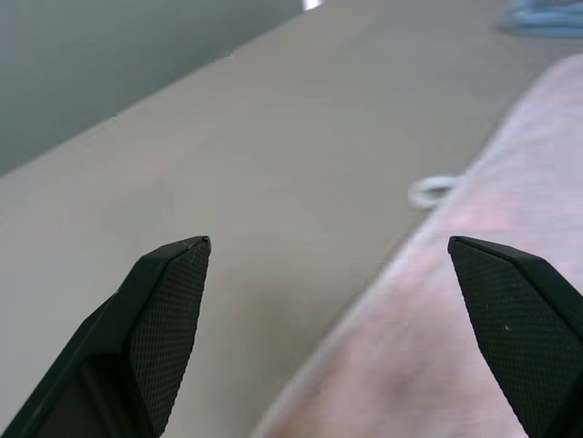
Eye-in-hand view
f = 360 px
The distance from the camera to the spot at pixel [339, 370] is 167 millimetres.
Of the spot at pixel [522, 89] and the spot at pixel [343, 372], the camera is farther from the spot at pixel [522, 89].
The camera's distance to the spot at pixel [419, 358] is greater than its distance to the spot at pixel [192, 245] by 70 millimetres.
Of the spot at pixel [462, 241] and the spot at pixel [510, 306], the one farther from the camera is the spot at pixel [462, 241].
